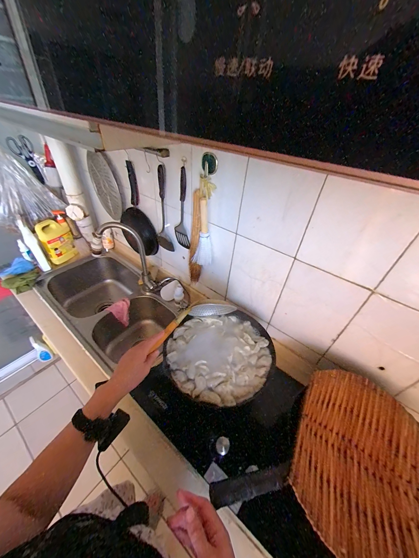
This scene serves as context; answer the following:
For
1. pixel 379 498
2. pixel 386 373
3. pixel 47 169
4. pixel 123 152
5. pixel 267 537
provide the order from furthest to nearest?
1. pixel 47 169
2. pixel 123 152
3. pixel 386 373
4. pixel 267 537
5. pixel 379 498

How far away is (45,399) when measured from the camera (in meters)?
1.357

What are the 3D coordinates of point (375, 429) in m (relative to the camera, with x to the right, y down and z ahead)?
(0.410, 0.372, 0.523)

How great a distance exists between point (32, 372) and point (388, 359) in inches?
76.01

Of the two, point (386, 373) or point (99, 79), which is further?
point (99, 79)

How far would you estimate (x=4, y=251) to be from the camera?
1.083 m

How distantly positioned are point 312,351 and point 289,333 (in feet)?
0.316

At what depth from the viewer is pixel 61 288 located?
111.8 centimetres

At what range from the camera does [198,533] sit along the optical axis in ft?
1.007

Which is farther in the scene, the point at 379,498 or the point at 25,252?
the point at 25,252

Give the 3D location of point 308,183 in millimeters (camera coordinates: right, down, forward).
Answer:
(229, -219, 487)

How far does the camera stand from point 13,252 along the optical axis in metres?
1.108

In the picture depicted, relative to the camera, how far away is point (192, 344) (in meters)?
0.666

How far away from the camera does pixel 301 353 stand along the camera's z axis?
0.763 m

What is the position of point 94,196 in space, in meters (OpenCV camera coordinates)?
(-0.614, -0.437, 1.124)

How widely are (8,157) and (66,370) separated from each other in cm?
127.9

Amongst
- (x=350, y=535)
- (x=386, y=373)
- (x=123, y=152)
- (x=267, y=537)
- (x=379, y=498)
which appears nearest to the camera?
(x=350, y=535)

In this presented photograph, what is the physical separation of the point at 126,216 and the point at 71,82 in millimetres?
744

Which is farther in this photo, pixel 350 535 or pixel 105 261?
pixel 105 261

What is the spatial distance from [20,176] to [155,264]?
713 millimetres

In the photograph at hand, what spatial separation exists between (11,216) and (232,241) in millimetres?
1037

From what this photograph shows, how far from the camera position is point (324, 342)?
2.255 ft

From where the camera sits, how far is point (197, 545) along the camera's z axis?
0.979ft
